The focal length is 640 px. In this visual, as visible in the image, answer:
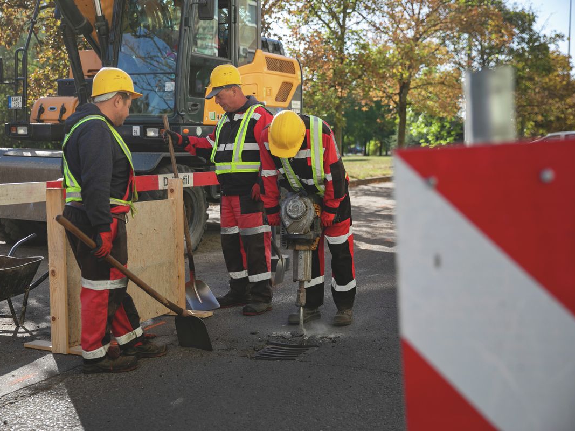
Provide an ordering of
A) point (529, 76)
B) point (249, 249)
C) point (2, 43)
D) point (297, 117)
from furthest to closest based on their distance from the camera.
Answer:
point (529, 76), point (2, 43), point (249, 249), point (297, 117)

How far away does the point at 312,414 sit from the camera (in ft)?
11.2

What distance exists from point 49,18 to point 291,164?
39.3 ft

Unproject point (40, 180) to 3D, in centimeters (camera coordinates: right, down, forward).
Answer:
(-304, -43, 780)

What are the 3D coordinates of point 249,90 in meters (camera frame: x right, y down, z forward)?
(-0.53, -1.73, 8.81)

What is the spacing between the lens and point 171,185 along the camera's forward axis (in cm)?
535

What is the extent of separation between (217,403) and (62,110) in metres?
6.88

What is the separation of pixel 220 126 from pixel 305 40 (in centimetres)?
1273

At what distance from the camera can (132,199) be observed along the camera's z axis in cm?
435

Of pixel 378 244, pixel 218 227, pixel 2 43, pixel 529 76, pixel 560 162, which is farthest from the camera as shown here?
pixel 529 76

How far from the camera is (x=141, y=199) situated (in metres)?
7.45

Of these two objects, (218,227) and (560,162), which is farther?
(218,227)

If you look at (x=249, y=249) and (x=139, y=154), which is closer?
(x=249, y=249)

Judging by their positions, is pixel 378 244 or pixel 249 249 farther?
pixel 378 244

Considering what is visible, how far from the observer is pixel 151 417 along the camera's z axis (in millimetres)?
3369

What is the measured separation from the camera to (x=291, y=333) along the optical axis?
16.3 feet

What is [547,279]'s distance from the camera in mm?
1325

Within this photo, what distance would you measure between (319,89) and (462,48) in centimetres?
952

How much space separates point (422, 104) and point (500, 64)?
676 cm

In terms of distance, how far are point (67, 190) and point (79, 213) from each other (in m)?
0.17

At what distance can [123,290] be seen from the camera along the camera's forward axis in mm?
4200

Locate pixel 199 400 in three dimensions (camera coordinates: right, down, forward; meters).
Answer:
(-0.50, 1.05, 3.60)

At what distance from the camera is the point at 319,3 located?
1730 centimetres
